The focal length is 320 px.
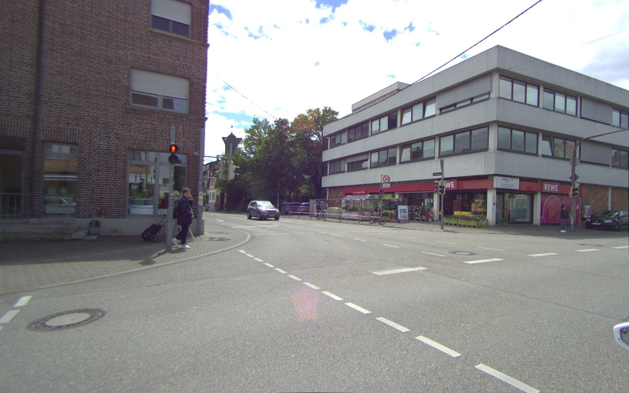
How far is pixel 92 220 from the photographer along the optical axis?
1106 cm

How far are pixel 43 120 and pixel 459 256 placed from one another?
44.9 feet

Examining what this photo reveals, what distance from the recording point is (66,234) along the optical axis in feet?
33.2

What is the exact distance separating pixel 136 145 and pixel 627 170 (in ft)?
134

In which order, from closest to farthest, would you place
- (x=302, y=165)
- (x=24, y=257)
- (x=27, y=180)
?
(x=24, y=257) → (x=27, y=180) → (x=302, y=165)

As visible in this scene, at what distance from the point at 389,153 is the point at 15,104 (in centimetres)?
3423

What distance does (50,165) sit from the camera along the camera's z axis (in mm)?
13689

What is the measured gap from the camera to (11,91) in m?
10.3

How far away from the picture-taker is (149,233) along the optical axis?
10.6 m

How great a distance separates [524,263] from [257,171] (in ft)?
140

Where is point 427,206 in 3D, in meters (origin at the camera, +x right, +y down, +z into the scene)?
(9.52, 0.60, 27.92)

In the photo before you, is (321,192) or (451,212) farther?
(321,192)

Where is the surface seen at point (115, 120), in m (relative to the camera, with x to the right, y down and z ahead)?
(-7.36, -2.74, 11.75)

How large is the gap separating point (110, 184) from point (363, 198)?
82.2 feet

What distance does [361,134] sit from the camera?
129 ft

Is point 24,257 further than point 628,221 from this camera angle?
No

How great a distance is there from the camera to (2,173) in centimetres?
1386

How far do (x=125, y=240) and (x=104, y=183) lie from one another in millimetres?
2791

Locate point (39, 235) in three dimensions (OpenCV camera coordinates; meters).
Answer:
(-8.41, 1.09, 9.79)

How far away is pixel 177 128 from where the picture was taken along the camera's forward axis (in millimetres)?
12803

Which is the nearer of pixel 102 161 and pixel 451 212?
pixel 102 161

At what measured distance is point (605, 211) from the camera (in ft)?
83.9

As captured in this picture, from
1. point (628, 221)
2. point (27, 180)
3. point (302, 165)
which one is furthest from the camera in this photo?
point (302, 165)
